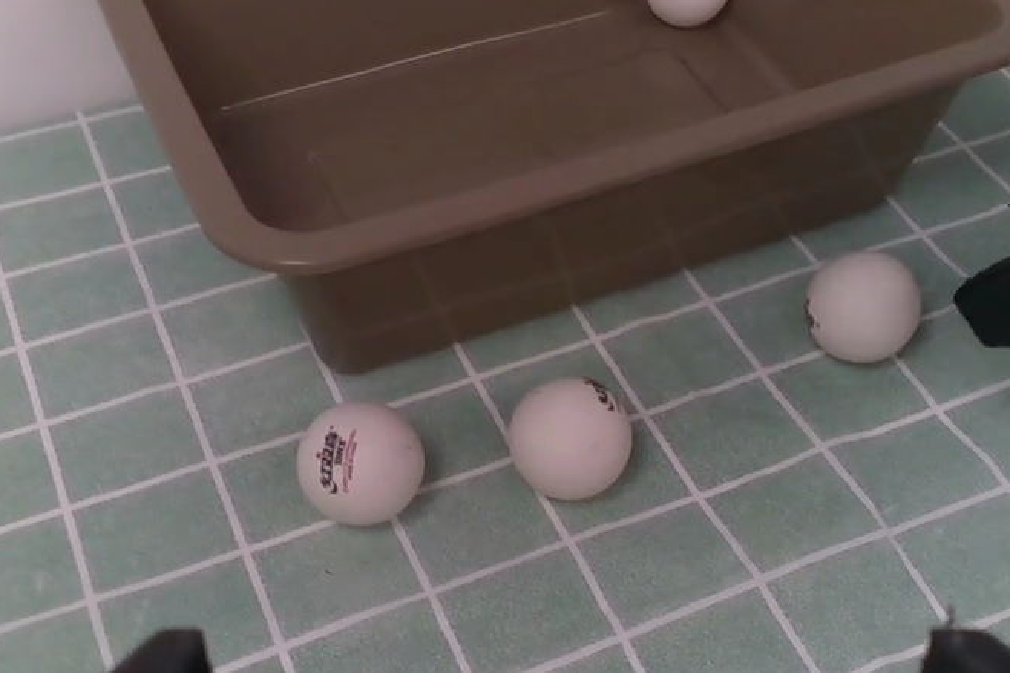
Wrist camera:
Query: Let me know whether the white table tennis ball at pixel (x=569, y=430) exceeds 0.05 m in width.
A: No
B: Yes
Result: A
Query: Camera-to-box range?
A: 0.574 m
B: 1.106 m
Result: A
